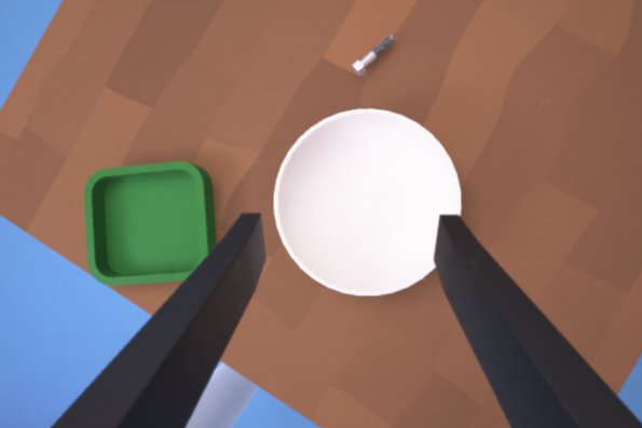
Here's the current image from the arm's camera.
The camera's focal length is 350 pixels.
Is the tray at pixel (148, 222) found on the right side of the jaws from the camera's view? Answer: no
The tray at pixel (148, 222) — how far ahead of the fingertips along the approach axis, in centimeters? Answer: 18.9 cm
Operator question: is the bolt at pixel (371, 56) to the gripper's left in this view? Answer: no
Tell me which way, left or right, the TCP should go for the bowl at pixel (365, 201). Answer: right
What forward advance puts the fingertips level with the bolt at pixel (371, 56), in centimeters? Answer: 24.4 cm
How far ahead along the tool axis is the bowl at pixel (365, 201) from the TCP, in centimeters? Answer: 18.5 cm
